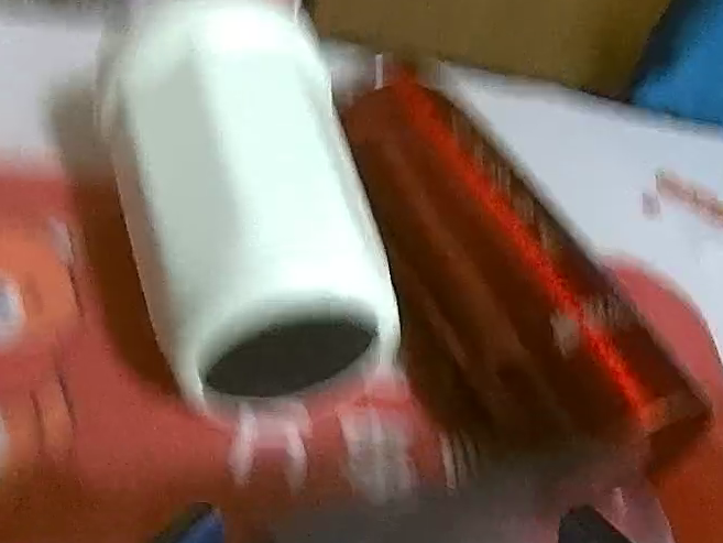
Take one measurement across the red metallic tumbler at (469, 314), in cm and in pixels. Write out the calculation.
True span ≈ 7.5 cm
Edge pixels: (405, 369), (568, 231)
Span in pixels = √((568 - 405)² + (369 - 231)²) = 214 px
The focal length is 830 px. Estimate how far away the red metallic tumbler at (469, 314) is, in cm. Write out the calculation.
Distance = focal length × true span / span in pixels = 830 × 7.5 / 214 = 29.1 cm
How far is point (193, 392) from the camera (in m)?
0.24
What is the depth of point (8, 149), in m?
0.32
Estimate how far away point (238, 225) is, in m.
0.22
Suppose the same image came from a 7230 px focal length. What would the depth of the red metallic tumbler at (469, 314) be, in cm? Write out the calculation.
Distance = focal length × true span / span in pixels = 7230 × 7.5 / 214 = 253.4 cm
